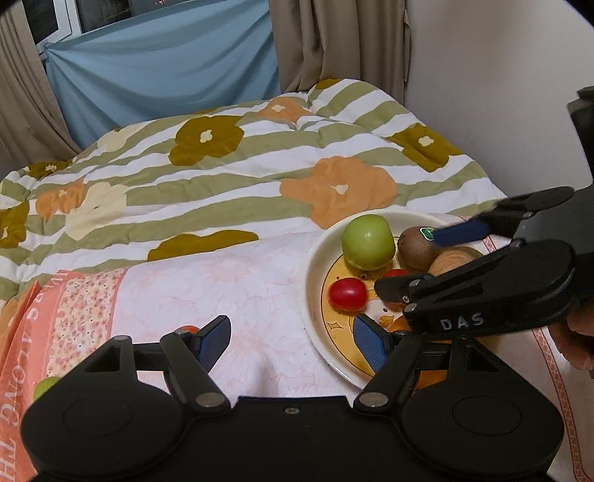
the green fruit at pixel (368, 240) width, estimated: 2 inches
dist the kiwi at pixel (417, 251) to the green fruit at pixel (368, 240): 2 inches
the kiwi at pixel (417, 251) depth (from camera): 10 inches
